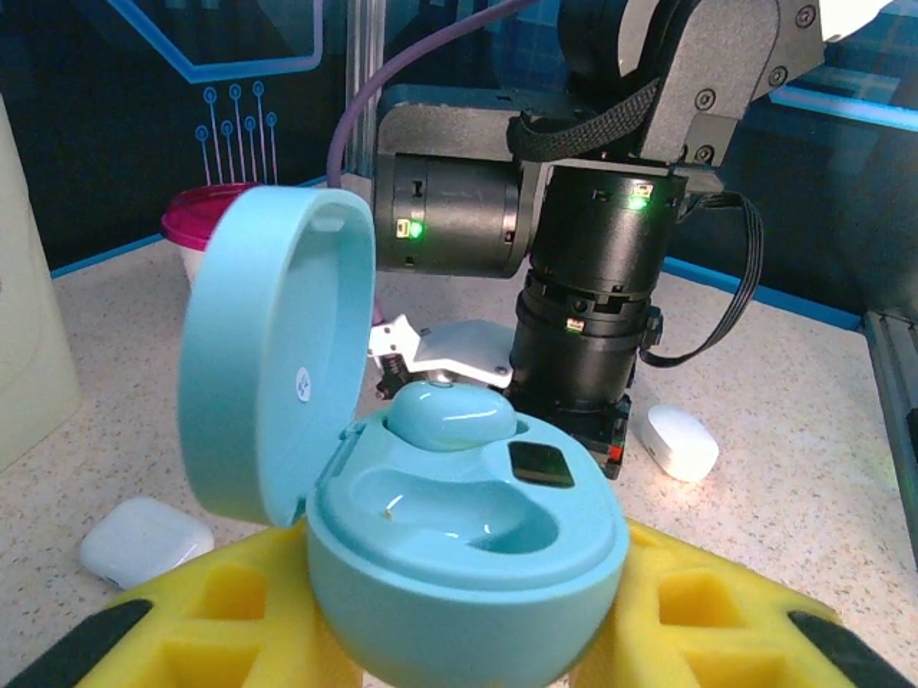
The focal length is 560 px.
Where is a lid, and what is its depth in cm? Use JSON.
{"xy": [276, 452], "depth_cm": 7.0}
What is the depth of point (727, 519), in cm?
36.6
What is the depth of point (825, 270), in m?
0.66
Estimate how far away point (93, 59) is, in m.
0.51
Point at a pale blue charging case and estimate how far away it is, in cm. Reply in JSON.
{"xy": [466, 529], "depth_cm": 6.9}
